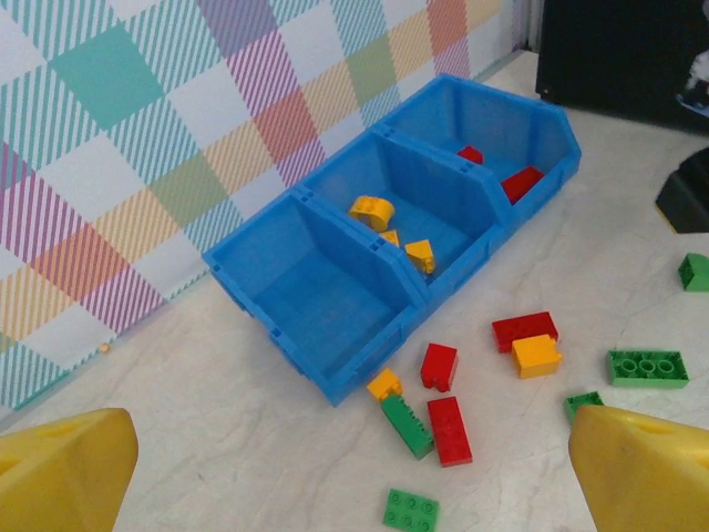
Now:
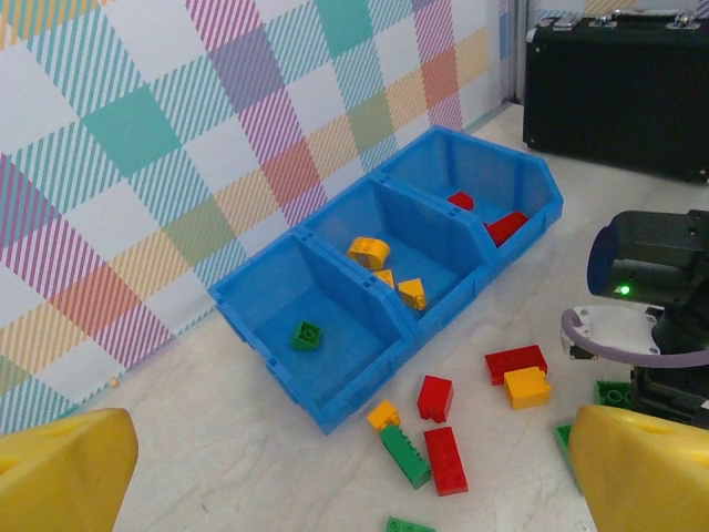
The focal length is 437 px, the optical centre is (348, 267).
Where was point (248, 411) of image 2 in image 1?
[244, 379]
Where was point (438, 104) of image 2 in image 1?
[444, 51]
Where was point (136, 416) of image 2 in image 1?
[129, 384]
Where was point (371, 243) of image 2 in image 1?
[374, 202]
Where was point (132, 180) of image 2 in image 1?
[111, 133]
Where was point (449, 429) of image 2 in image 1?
[453, 399]
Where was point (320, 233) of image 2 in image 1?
[321, 192]
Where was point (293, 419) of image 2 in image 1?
[290, 387]
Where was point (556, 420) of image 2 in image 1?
[566, 390]
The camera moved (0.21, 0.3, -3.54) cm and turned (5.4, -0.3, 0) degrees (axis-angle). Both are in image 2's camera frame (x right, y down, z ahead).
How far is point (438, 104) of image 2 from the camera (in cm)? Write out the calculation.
Same point in image 1: (444, 51)
Lens distortion: small
Without the rotation = (444, 51) rotated by (-5.4, 0.3, 0) degrees = (442, 100)
Shift in x = 442 - 438 = 4 px, too small to triangulate
Depth ≈ 84.8 cm
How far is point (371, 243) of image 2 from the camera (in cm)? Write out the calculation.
Same point in image 1: (374, 202)
Lens distortion: small
Without the rotation = (374, 202) rotated by (-5.4, 0.3, 0) degrees = (376, 244)
Shift in x = 376 - 371 = 5 px, too small to triangulate
Depth ≈ 67.2 cm
